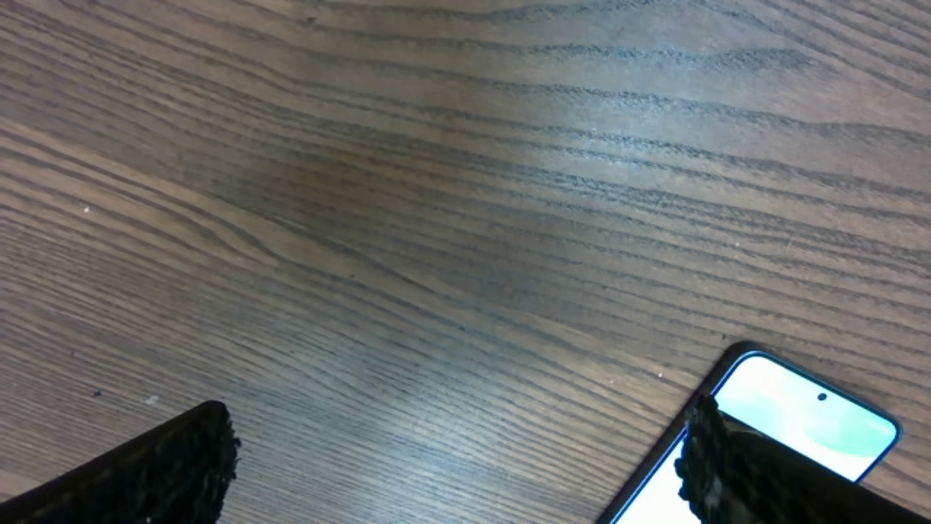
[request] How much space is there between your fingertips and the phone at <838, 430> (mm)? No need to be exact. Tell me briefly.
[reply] About 174mm straight-line.
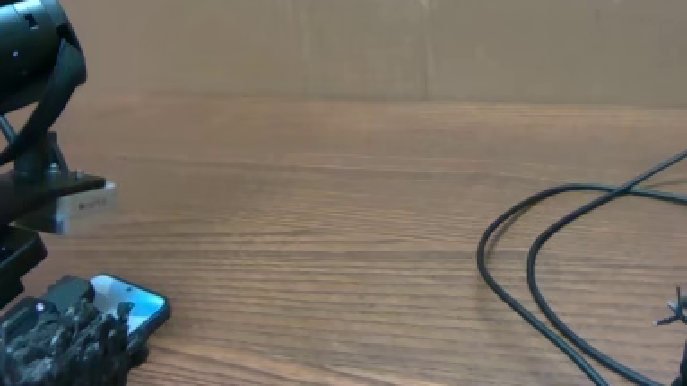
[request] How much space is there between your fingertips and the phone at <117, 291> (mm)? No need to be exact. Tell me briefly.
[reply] About 345mm straight-line.
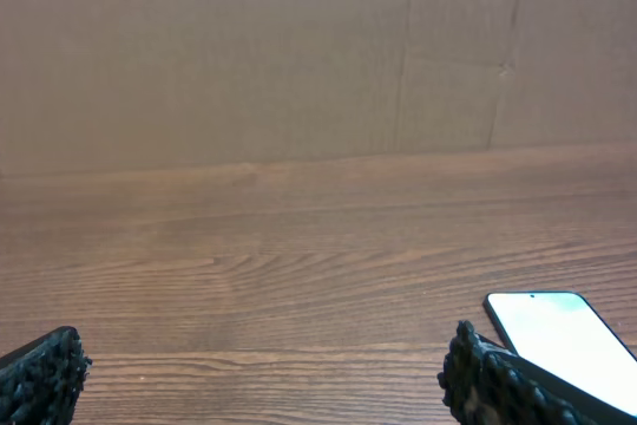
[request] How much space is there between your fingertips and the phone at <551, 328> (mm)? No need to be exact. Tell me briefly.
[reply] About 287mm straight-line.
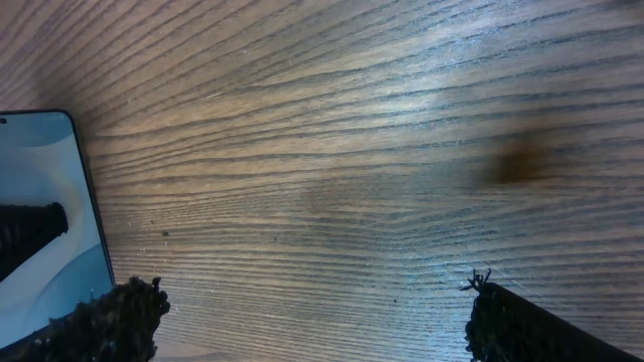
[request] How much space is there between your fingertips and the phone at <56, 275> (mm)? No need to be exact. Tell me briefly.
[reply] About 219mm straight-line.
